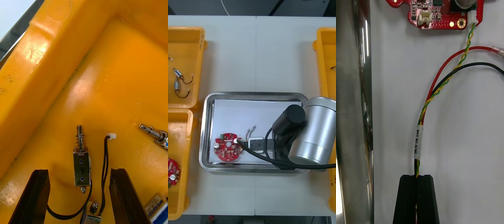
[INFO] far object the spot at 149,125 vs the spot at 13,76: the spot at 149,125
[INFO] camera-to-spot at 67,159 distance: 13.6 cm
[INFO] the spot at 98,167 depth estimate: 13.6 cm
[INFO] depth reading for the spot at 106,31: 13.4 cm
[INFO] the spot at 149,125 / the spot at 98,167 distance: 6.5 cm
